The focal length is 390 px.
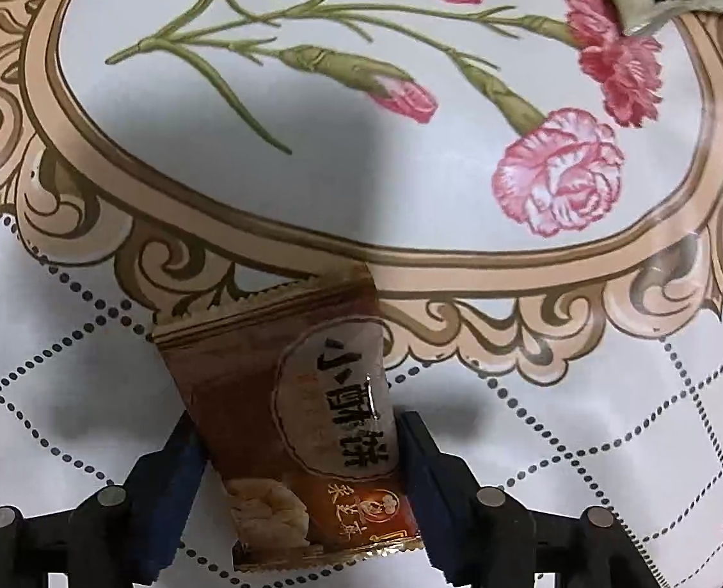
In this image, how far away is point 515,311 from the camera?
0.339 feet

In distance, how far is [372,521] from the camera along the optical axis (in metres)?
0.102

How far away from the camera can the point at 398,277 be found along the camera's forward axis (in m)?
0.099

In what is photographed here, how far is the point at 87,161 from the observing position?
0.079 meters

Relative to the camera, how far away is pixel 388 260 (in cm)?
9.7

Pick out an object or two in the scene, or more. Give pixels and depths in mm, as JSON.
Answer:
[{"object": "brown pastry packet", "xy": [295, 414], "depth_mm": 94}]

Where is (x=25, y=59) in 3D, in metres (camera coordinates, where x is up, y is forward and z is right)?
(0.070, 0.066, -0.091)

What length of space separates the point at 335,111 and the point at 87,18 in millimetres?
72

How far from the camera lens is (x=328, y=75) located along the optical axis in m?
0.080

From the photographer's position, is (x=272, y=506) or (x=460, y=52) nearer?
(x=460, y=52)

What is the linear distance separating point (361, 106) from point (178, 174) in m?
0.046

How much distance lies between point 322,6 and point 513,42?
46 mm

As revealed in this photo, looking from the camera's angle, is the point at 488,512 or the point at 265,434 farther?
the point at 265,434

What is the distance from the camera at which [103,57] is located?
7.1 centimetres

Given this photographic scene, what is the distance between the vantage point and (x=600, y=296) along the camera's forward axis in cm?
10.3

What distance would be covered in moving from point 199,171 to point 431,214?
0.056 m

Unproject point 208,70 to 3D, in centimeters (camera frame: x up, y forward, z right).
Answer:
(5.3, 7.7, -3.4)
